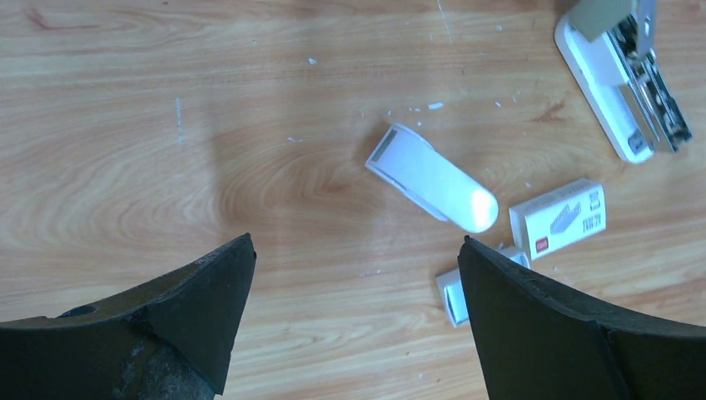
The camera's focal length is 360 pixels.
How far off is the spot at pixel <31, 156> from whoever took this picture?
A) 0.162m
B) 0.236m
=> A
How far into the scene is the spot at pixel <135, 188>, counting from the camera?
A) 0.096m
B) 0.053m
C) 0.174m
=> C
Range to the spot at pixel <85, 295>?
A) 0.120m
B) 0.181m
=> B
